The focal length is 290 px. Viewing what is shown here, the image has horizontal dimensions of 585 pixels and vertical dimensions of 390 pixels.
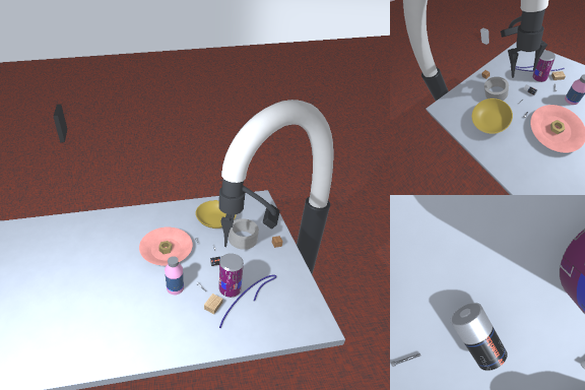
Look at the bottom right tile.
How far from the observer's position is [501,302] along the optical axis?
0.228 meters

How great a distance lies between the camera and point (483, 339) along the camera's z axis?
0.688 feet

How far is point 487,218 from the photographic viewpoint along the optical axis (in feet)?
0.643

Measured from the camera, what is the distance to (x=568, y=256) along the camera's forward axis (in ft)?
0.672

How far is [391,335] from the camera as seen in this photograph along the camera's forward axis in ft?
0.741

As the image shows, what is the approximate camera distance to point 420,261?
0.201 metres

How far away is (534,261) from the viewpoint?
0.709ft
